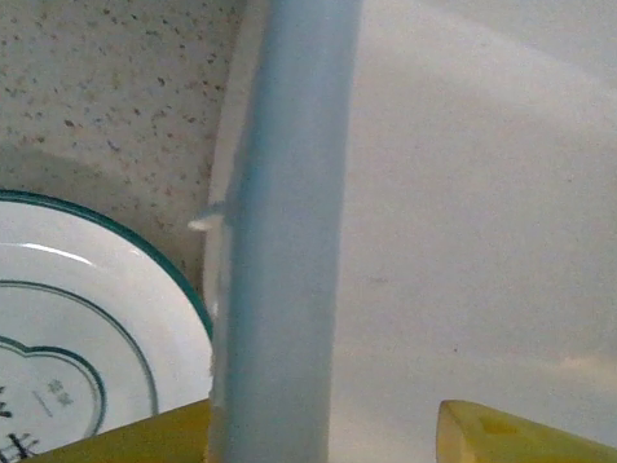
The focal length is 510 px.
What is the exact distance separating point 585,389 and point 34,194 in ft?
1.105

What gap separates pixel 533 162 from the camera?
0.316 m

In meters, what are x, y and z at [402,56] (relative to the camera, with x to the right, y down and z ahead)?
(0.053, -0.099, 0.283)

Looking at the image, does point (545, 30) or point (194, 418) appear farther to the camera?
point (545, 30)

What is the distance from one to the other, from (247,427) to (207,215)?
0.553ft

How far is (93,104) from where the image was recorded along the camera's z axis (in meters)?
0.225

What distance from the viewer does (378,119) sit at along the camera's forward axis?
27.7 cm

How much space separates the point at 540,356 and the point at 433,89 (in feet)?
0.604

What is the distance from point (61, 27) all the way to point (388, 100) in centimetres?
16.2

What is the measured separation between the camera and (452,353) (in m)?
0.295

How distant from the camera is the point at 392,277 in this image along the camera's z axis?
11.06 inches

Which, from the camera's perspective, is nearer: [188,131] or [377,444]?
[188,131]

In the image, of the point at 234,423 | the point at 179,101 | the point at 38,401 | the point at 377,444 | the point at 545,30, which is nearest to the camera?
the point at 234,423

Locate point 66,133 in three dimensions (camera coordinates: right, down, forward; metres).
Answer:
(-0.103, -0.042, 0.220)

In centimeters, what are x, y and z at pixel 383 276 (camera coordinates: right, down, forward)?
(4.2, 2.5, 27.9)

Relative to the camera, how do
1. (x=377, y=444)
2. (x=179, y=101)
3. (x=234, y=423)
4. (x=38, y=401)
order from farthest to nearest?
(x=377, y=444)
(x=179, y=101)
(x=38, y=401)
(x=234, y=423)

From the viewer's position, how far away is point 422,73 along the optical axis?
0.942 feet

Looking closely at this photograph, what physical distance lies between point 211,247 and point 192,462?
17.4 cm

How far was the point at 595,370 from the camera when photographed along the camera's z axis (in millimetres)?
331

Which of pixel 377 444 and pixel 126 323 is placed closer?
pixel 126 323

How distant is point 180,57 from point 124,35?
2.5 cm

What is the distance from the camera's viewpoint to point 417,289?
286 mm

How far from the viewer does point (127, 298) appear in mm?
224
